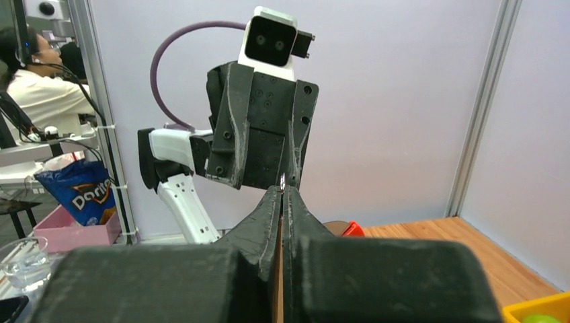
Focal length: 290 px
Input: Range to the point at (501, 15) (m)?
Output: 0.757
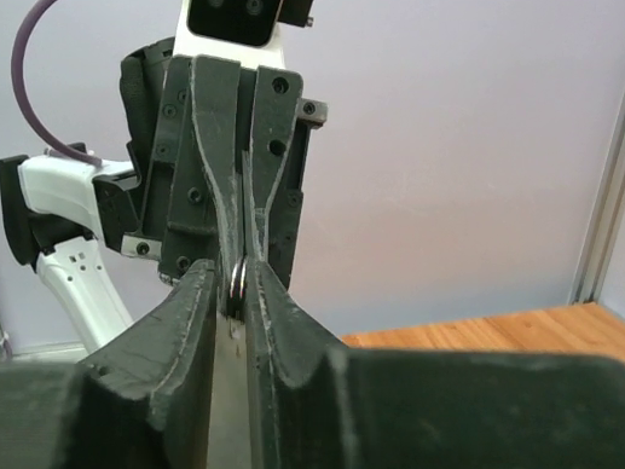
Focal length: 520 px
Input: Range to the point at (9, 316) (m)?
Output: 0.741
